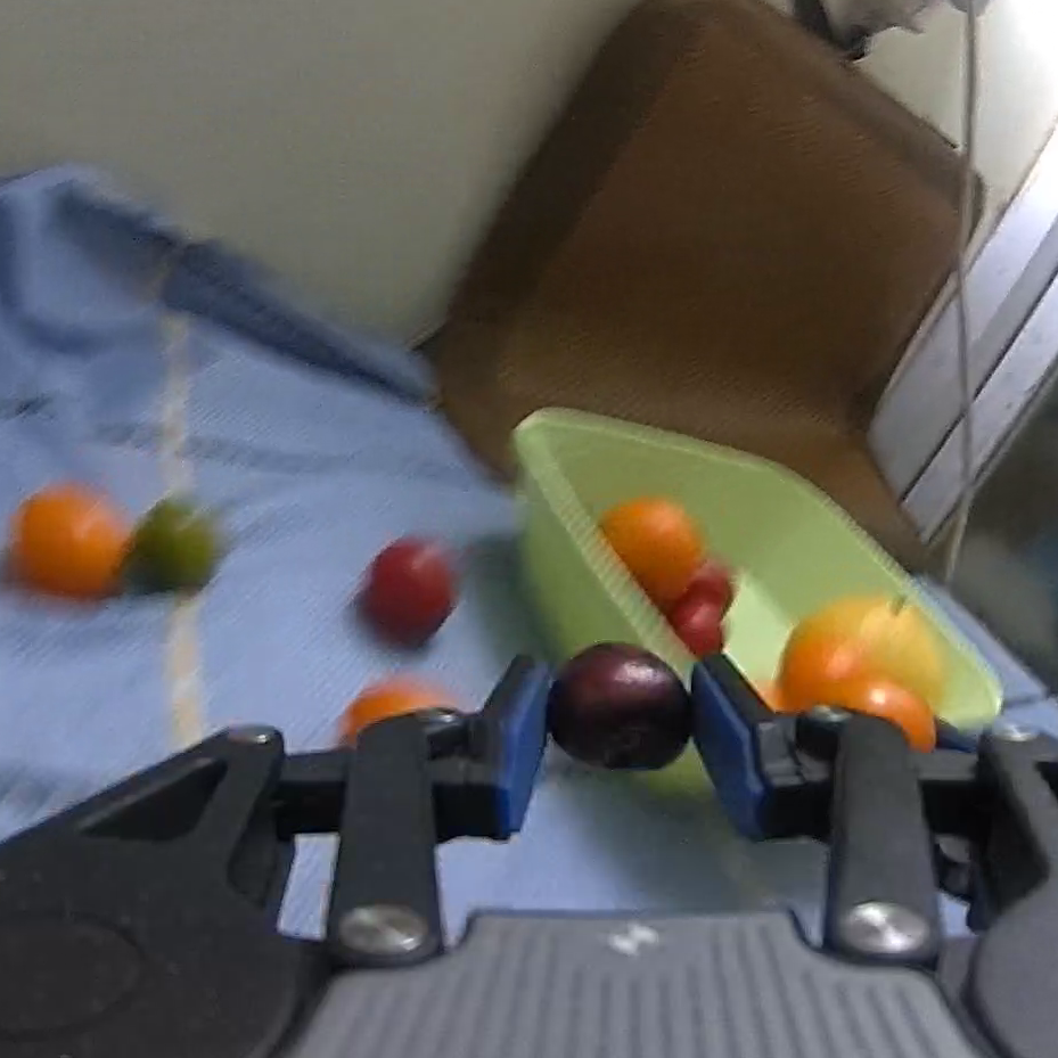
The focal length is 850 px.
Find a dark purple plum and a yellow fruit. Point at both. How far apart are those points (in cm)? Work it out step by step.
Dark purple plum: pixel (621, 707), depth ≈ 14.1 cm
Yellow fruit: pixel (885, 642), depth ≈ 29.0 cm
Gap across the image ≈ 9.4 cm
Depth gap = 29.0 - 14.1 = 14.9 cm
Straight-line distance = √(gap across the image² + depth gap²) = √(9.4² + 14.9²) = 17.6 cm
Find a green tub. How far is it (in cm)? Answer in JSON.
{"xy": [771, 494], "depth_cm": 40.7}
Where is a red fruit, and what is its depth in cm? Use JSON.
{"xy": [412, 588], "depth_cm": 25.2}
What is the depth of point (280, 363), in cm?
34.4
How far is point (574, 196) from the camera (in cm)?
42.7
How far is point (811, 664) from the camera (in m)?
0.260
